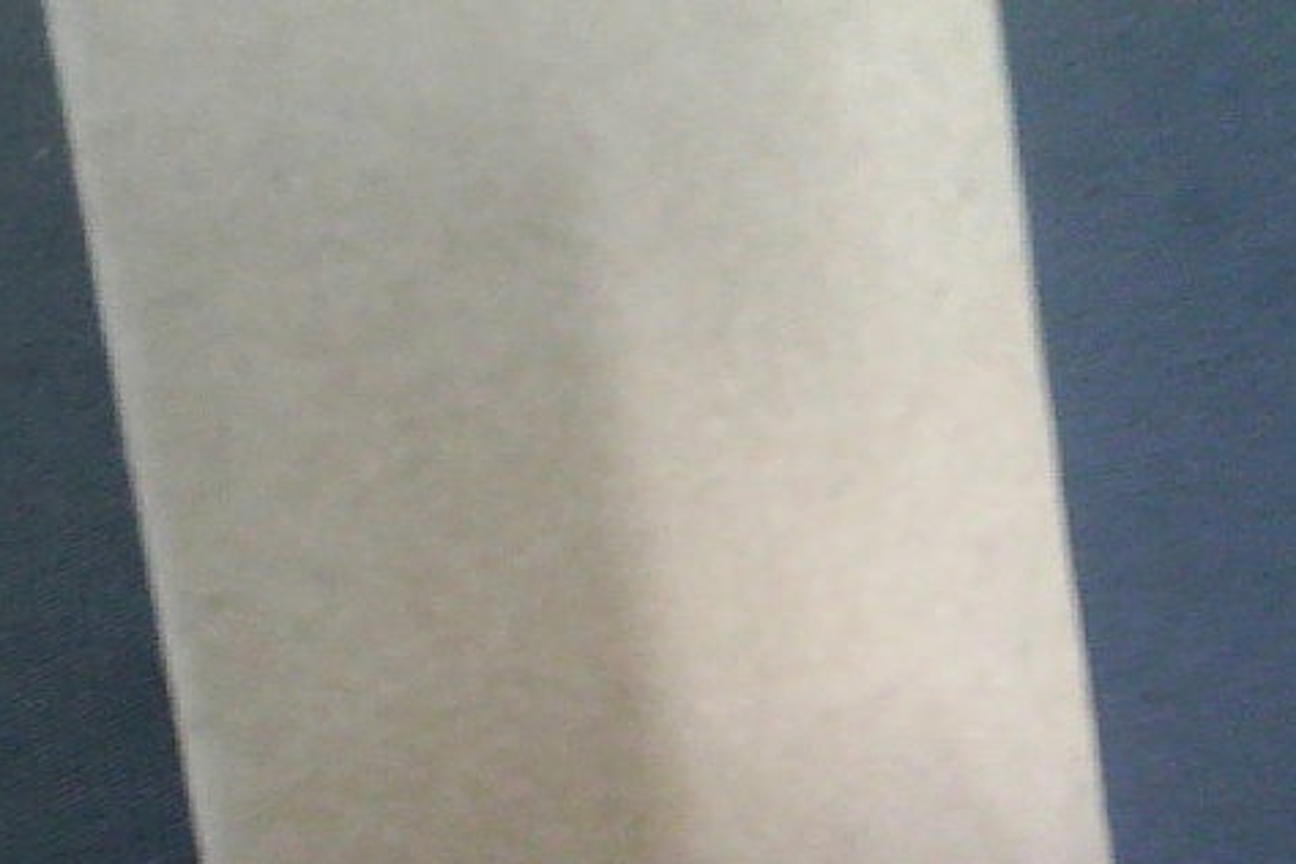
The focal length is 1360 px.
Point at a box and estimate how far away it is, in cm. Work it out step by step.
Location: (632, 682)
Opposite edges: (177, 712), (1072, 593)
Size in the image = √((1072 - 177)² + (712 - 593)²) = 903 px
Physical size ≈ 5.3 cm
Depth = focal length × physical size / size in the image = 1360 × 5.3 / 903 = 8.0 cm
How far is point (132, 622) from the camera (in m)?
0.286
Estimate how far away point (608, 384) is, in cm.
8.0
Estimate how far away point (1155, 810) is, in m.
0.303
